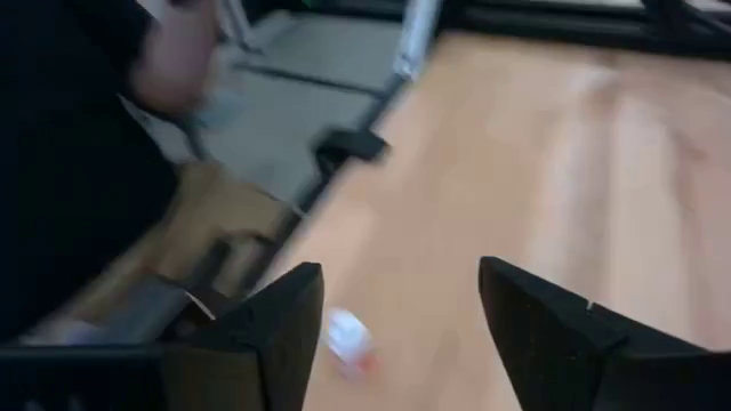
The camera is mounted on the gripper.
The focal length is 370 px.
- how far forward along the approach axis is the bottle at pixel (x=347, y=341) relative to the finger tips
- 3.6 centimetres or so.
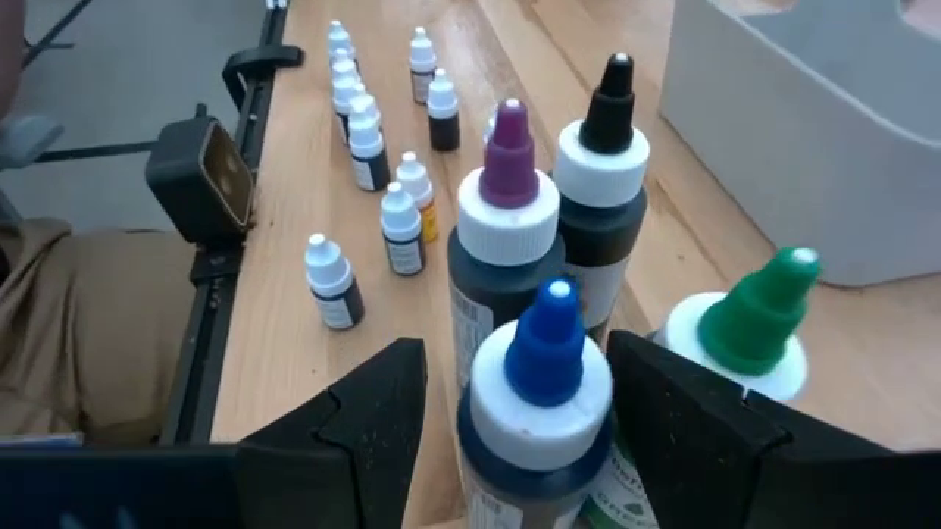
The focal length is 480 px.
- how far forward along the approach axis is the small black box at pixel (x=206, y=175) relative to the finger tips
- 12.1 centimetres or so.
